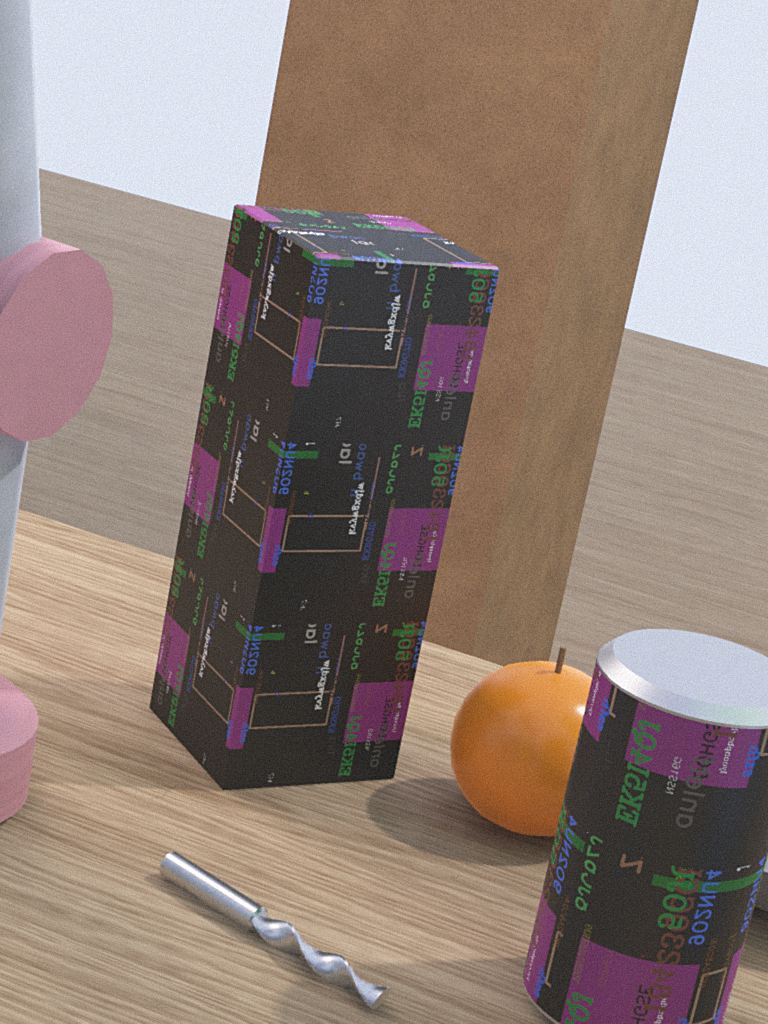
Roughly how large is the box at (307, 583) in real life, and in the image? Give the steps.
Real span ≈ 21.5 cm
Endpoints: (274, 786), (370, 214)
Span in pixels = √((370 − 274)² + (786 − 214)²) = 580 px
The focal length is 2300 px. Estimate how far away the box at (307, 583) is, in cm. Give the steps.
Distance from the camera = focal length × real span / span in pixels = 2300 × 21.5 / 580 = 85.3 cm
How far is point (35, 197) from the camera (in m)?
0.717
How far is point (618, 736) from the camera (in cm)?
69.3
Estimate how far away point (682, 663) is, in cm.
70.7
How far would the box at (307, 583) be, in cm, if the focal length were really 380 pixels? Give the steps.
Distance from the camera = focal length × real span / span in pixels = 380 × 21.5 / 580 = 14.1 cm
